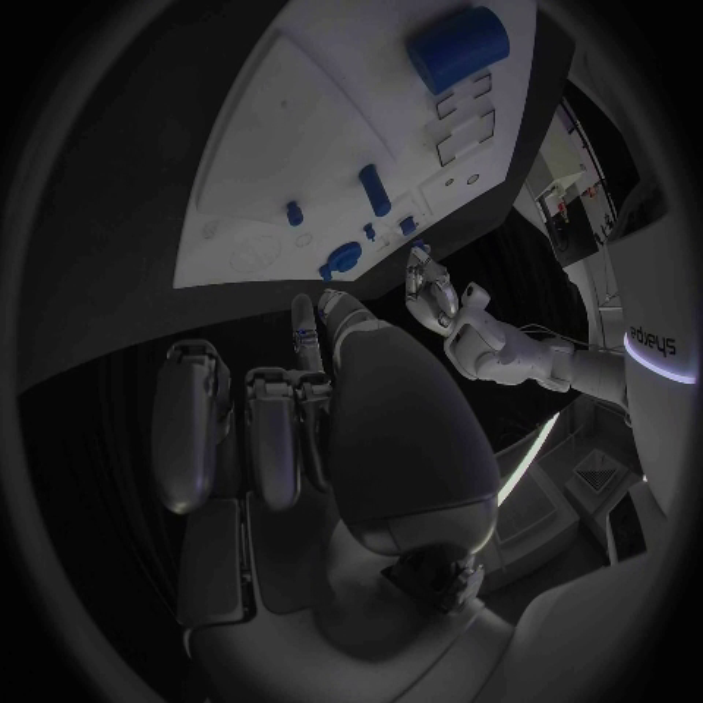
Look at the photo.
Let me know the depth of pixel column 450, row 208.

300 mm

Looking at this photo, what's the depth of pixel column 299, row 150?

105 mm

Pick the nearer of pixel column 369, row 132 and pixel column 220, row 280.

Pixel column 369, row 132

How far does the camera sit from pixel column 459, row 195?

259 mm

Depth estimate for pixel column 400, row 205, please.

239 mm

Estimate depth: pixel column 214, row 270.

189 mm

